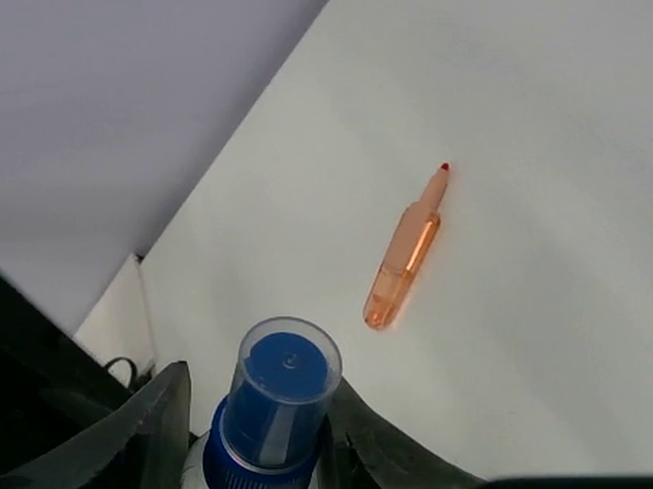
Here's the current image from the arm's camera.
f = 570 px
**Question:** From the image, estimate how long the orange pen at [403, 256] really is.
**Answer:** I'd say 12.0 cm.

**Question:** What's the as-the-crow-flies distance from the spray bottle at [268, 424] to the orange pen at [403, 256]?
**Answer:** They're about 28.7 cm apart.

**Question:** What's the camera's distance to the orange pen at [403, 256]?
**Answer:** About 37.3 cm.

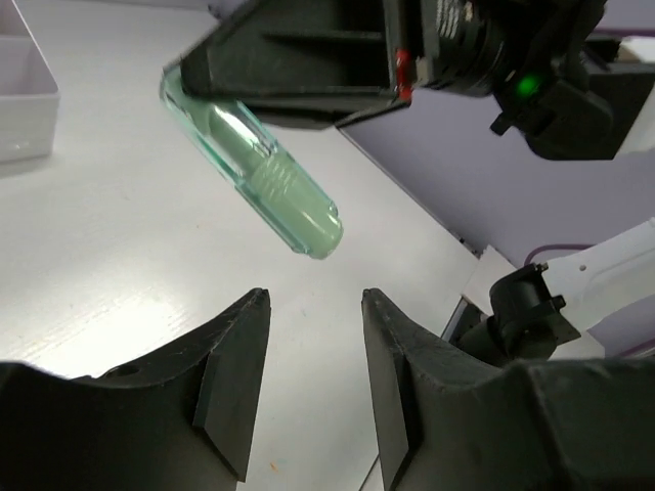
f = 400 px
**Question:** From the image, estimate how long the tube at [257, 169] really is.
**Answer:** I'd say 8.7 cm.

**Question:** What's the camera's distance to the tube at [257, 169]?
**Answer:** About 14.5 cm.

